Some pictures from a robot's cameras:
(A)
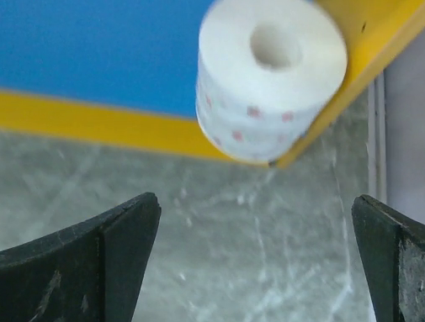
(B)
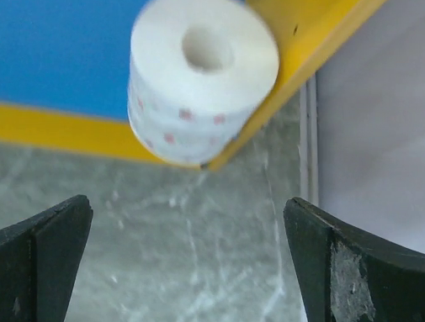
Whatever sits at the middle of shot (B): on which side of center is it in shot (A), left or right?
right
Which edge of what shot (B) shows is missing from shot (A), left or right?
right
